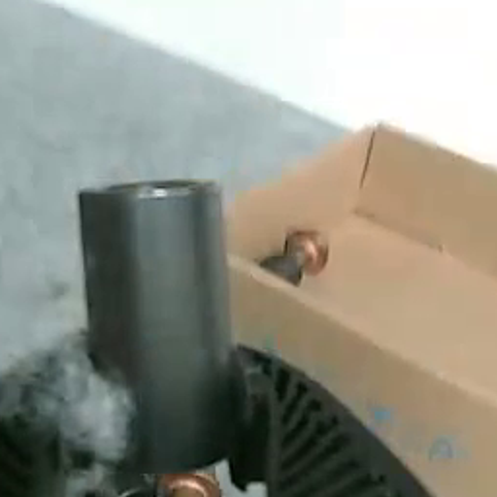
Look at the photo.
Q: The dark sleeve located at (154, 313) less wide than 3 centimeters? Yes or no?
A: Yes.
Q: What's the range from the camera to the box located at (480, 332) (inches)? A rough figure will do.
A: About 14 inches.
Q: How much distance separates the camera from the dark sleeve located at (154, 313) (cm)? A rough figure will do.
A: About 11 centimeters.
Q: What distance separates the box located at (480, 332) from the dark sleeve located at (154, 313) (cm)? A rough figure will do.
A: About 28 centimeters.
